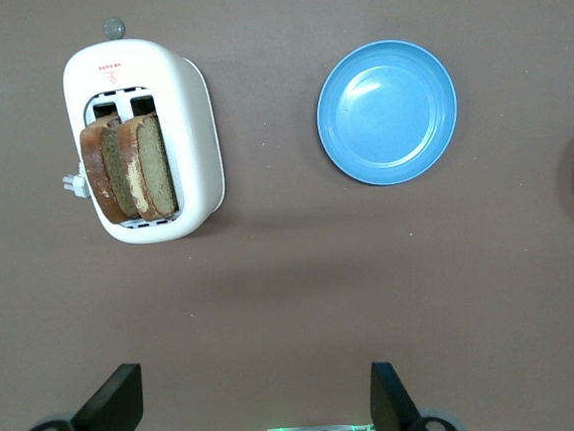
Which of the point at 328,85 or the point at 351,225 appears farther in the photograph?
the point at 351,225

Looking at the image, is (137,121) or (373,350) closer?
(137,121)

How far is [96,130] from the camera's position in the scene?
37.0 cm

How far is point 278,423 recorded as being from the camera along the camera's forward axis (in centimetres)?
69.3

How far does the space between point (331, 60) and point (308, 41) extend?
42 mm

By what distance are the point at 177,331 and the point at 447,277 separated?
0.456 metres

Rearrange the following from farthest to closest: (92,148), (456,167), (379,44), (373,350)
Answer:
(373,350) > (456,167) > (379,44) > (92,148)

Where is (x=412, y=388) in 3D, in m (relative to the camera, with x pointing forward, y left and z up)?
(0.680, -0.221, -0.305)

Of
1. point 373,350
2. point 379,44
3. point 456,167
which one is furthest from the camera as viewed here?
point 373,350

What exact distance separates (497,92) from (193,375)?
0.662 m

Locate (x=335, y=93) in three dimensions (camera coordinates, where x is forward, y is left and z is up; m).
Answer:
(0.557, -0.069, 0.173)

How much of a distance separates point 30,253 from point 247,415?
45.8 cm

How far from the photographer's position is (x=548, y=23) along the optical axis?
1.811 feet

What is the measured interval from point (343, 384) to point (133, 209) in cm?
47.9

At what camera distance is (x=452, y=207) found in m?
0.609

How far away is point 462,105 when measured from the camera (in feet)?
1.886

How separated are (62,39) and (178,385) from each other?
0.574 meters

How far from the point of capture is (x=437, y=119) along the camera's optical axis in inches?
22.25

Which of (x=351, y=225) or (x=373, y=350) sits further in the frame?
(x=373, y=350)

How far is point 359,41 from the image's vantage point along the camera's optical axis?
55.3 centimetres

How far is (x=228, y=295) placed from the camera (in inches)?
25.04

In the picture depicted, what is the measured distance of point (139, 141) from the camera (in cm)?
36.8

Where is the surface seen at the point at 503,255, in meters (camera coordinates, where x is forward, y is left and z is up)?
(0.627, -0.348, -0.064)
